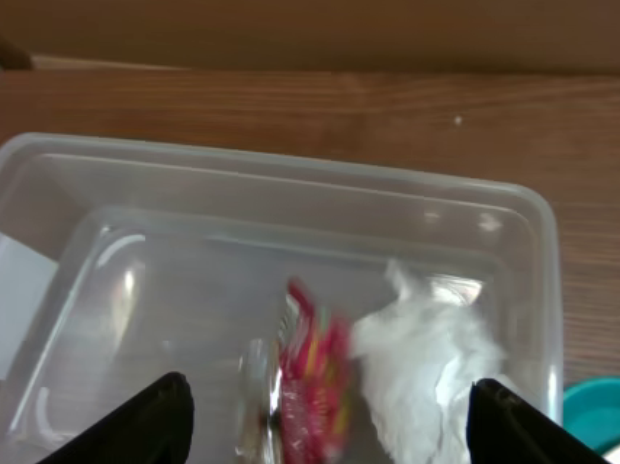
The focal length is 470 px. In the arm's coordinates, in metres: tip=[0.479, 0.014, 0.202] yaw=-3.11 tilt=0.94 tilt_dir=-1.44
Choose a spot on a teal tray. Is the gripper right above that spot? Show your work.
Teal tray: at (616, 409)
Going straight down, the gripper lands at: (373, 449)
Gap right in the picture ~ 0.136 m
Gap up in the picture ~ 0.021 m
Picture right, in the arm's axes = (cos(yaw), sin(yaw)) = (cos(-3.11), sin(-3.11)) = (-1.000, -0.032)
Picture up, in the arm's axes = (-sin(yaw), cos(yaw)) = (0.032, -1.000)
Move = gap right * picture right + gap up * picture up = 0.136 * (-1.000, -0.032) + 0.021 * (0.032, -1.000) = (-0.135, -0.025) m
Target = tip + move = (0.479, 0.014) + (-0.135, -0.025) = (0.344, -0.011) m
Distance to move = sqrt((-0.135)**2 + (-0.025)**2) = 0.137 m
Lined up (within 0.02 m)? 0.137 >= 0.02, so no
